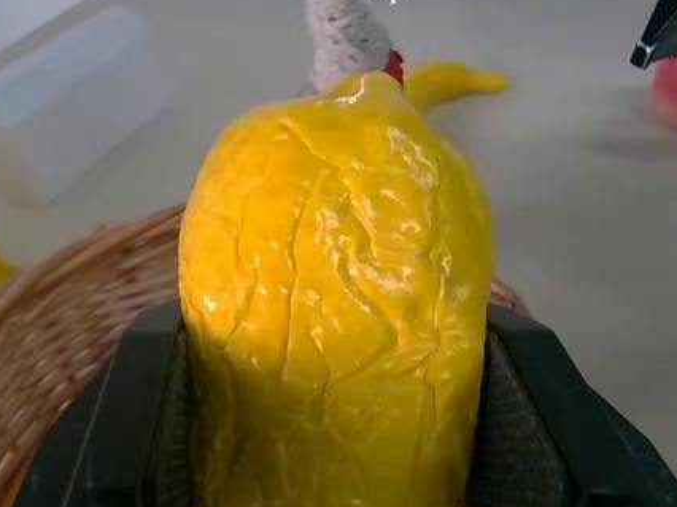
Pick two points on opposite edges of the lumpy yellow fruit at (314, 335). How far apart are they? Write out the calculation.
True span ≈ 3.7 cm
Endpoints: (188, 327), (482, 346)
Span in pixels = √((482 − 188)² + (346 − 327)²) = 295 px
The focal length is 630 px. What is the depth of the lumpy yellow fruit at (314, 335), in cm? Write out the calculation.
Distance = focal length × true span ÷ span in pixels = 630 × 3.7 ÷ 295 = 7.9 cm
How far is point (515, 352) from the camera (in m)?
0.075
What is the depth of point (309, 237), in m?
0.076
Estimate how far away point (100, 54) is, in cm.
47.9
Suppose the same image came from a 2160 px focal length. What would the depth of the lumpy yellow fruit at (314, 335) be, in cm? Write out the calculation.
Distance = focal length × true span ÷ span in pixels = 2160 × 3.7 ÷ 295 = 27.1 cm
